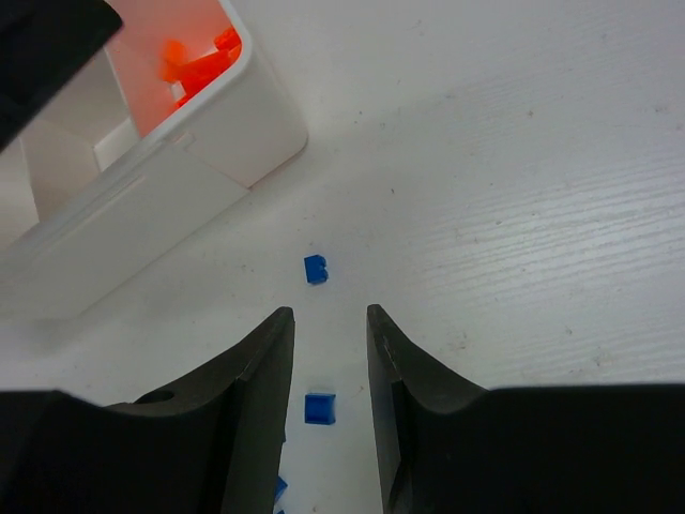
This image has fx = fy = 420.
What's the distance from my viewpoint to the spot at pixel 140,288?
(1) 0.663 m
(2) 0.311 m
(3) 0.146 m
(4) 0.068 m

(2)

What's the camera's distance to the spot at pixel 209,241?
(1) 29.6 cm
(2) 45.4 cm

(1)

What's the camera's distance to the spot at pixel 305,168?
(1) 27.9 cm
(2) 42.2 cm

(1)

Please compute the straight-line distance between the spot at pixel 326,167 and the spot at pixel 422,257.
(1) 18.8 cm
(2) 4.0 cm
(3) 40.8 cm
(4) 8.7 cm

(4)

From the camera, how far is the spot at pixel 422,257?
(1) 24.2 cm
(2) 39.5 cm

(1)

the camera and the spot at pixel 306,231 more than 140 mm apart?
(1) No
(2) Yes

(2)

